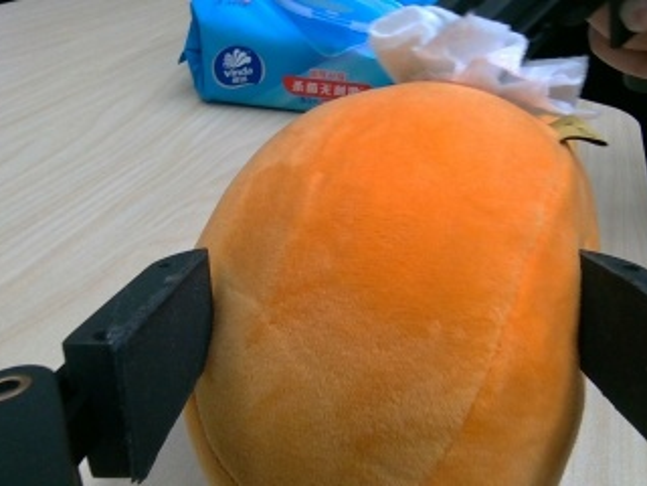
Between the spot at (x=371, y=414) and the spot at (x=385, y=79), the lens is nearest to the spot at (x=371, y=414).
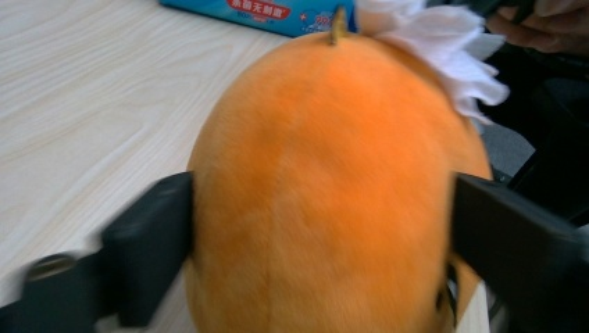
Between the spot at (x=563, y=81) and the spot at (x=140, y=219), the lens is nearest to the spot at (x=140, y=219).
